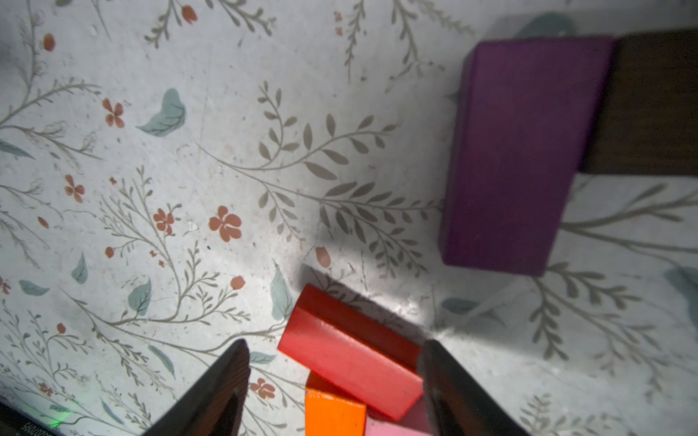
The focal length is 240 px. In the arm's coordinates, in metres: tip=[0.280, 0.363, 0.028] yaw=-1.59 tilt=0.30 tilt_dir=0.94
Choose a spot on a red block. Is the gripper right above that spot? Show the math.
Red block: at (351, 362)
Going straight down, the gripper lands at: (343, 345)
Error right in the picture ≈ 0.003 m
Error up in the picture ≈ -0.008 m
Picture right, in the arm's axes = (cos(yaw), sin(yaw)) = (cos(-1.59), sin(-1.59)) = (-0.019, -1.000)
Picture up, in the arm's axes = (-sin(yaw), cos(yaw)) = (1.000, -0.019)
Move = error right × picture right + error up × picture up = 0.003 × (-0.019, -1.000) + (-0.008) × (1.000, -0.019) = (-0.008, -0.003) m
New position = tip + move = (0.280, 0.363) + (-0.008, -0.003) = (0.272, 0.360) m
Length of the move = √((-0.008)² + (-0.003)²) = 0.009 m
Lined up (within 0.02 m)? 0.009 < 0.02, so yes
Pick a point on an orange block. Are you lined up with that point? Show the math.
Orange block: at (335, 413)
Going straight down, the gripper lands at: (343, 345)
Error right in the picture ≈ -0.004 m
Error up in the picture ≈ -0.039 m
Picture right, in the arm's axes = (cos(yaw), sin(yaw)) = (cos(-1.59), sin(-1.59)) = (-0.019, -1.000)
Picture up, in the arm's axes = (-sin(yaw), cos(yaw)) = (1.000, -0.019)
Move = error right × picture right + error up × picture up = -0.004 × (-0.019, -1.000) + (-0.039) × (1.000, -0.019) = (-0.039, 0.005) m
New position = tip + move = (0.280, 0.363) + (-0.039, 0.005) = (0.241, 0.368) m
Length of the move = √((-0.039)² + 0.005²) = 0.039 m
Lined up (within 0.02 m)? 0.039 ≥ 0.02, so no
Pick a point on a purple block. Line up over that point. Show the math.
Purple block: at (521, 151)
Going straight down, the gripper lands at: (343, 345)
Error right in the picture ≈ 0.048 m
Error up in the picture ≈ 0.072 m
Picture right, in the arm's axes = (cos(yaw), sin(yaw)) = (cos(-1.59), sin(-1.59)) = (-0.019, -1.000)
Picture up, in the arm's axes = (-sin(yaw), cos(yaw)) = (1.000, -0.019)
Move = error right × picture right + error up × picture up = 0.048 × (-0.019, -1.000) + 0.072 × (1.000, -0.019) = (0.071, -0.049) m
New position = tip + move = (0.280, 0.363) + (0.071, -0.049) = (0.351, 0.314) m
Length of the move = √(0.071² + (-0.049)²) = 0.086 m
Lined up already (within 0.02 m)? 0.086 ≥ 0.02, so no
